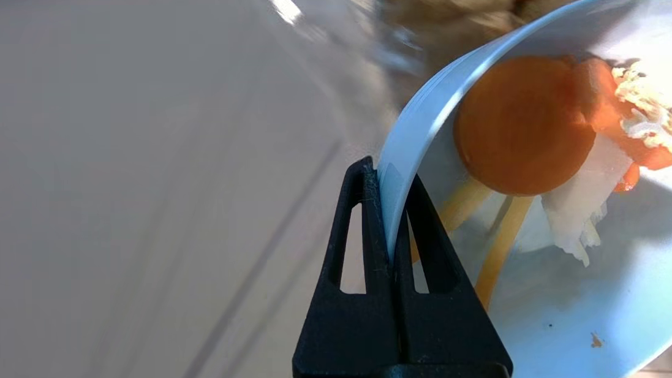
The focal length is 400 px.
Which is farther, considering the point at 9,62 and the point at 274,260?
the point at 274,260

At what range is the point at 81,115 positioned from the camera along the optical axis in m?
0.23

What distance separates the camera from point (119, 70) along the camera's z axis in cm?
24.6

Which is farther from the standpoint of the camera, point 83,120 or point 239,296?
point 239,296

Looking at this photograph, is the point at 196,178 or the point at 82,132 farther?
the point at 196,178

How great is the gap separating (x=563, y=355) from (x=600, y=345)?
0.02 m

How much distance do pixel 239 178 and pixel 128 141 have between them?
0.267ft

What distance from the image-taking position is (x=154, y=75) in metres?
0.26

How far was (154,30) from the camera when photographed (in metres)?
0.27

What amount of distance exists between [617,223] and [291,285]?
0.23 metres

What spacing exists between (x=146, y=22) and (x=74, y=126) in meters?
0.09

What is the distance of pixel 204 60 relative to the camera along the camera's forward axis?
0.30m

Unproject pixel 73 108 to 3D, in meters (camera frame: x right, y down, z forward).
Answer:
(-0.145, -0.045, 0.223)

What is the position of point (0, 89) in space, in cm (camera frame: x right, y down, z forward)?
(-16.8, -5.0, 20.3)

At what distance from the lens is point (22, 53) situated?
208 millimetres

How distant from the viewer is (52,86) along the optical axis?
0.710 ft

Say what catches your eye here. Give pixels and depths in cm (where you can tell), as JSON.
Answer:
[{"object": "scraps", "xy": [523, 125]}, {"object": "dish", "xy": [566, 309], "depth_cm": 18.4}]

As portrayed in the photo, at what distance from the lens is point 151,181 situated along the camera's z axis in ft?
0.82
